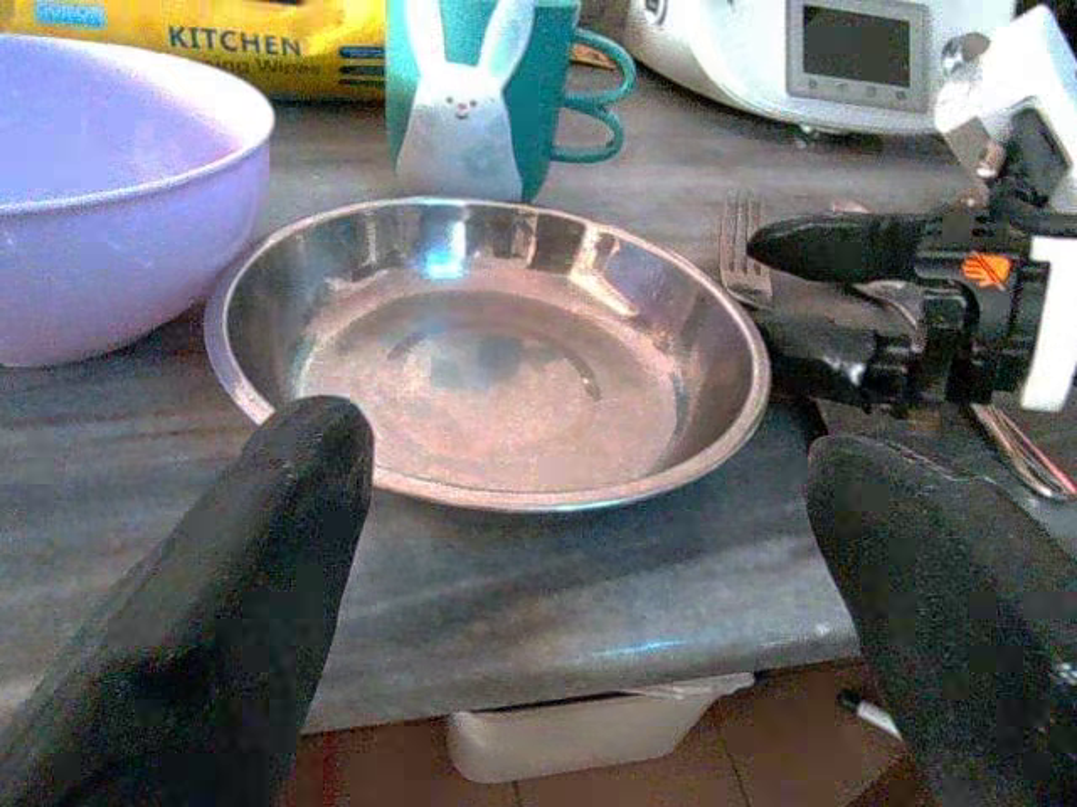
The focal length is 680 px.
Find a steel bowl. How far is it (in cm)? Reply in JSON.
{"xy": [535, 360], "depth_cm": 23.3}
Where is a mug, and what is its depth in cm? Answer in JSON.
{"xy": [477, 68], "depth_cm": 26.1}
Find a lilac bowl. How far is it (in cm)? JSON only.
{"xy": [137, 150], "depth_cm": 23.2}
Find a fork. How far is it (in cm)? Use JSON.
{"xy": [746, 278], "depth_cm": 30.8}
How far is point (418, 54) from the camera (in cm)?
26.3
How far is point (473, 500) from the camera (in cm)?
14.2
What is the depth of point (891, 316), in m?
0.307
